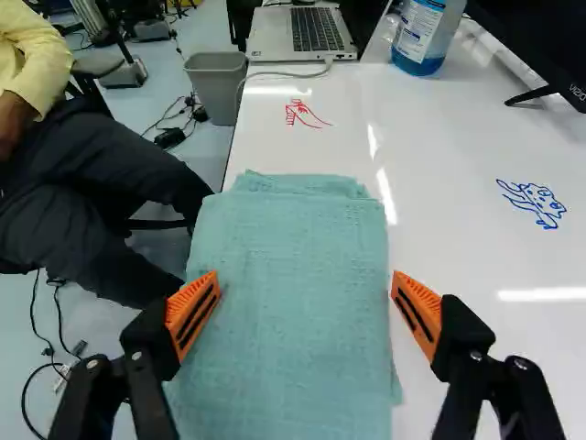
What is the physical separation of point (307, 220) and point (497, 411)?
17.8cm

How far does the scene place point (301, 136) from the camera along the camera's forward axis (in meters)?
0.314

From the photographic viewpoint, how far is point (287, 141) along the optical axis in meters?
0.308

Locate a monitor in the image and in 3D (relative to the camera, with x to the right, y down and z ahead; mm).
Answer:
[540,41], at (386, -302, 328)

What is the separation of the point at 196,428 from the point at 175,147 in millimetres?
1706

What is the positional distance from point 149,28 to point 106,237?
125.59 inches

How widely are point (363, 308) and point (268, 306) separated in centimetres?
7.6

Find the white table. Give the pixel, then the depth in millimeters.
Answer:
(320, 159), 288 millimeters

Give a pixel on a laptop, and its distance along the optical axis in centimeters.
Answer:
(306, 33), 48.0 centimeters

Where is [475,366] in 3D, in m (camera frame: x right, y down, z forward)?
(0.079, 0.062, 0.098)

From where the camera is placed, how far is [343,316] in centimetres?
17.3

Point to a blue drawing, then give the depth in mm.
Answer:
[537,203], 251 mm

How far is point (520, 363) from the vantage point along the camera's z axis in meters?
0.098

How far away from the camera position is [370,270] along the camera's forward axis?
0.195 metres

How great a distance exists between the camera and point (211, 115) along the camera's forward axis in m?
1.519

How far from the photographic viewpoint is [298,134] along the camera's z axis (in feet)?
1.038

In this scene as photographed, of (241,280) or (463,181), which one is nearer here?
(241,280)

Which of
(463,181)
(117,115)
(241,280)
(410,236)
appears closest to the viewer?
(241,280)

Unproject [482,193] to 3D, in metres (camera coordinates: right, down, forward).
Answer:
(0.216, -0.042, 0.258)

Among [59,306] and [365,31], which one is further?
[59,306]

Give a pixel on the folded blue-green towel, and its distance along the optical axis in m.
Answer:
[293, 256], 0.201 m

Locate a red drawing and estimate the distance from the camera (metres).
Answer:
[304, 113], 0.344 metres

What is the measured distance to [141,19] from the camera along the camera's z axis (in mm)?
2421
